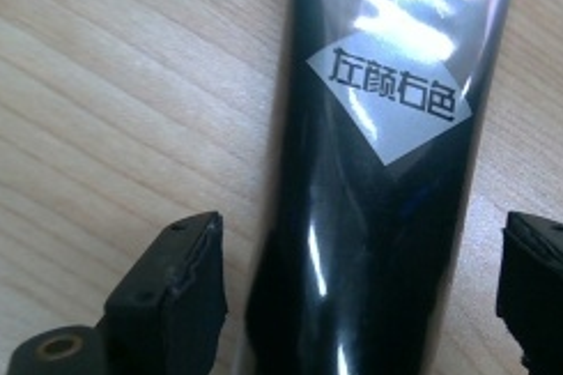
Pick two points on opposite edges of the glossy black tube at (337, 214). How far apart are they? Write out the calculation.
True size ≈ 3.4 cm
Edges: (272, 205), (460, 232)
Size in pixels = √((460 − 272)² + (232 − 205)²) = 190 px
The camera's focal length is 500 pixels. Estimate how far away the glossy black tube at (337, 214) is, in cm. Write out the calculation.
Depth = focal length × true size / size in pixels = 500 × 3.4 / 190 = 8.9 cm
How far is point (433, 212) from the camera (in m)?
0.094
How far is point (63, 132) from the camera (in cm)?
12.2
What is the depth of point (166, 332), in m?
0.067
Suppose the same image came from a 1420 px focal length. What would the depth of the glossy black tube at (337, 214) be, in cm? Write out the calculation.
Depth = focal length × true size / size in pixels = 1420 × 3.4 / 190 = 25.4 cm
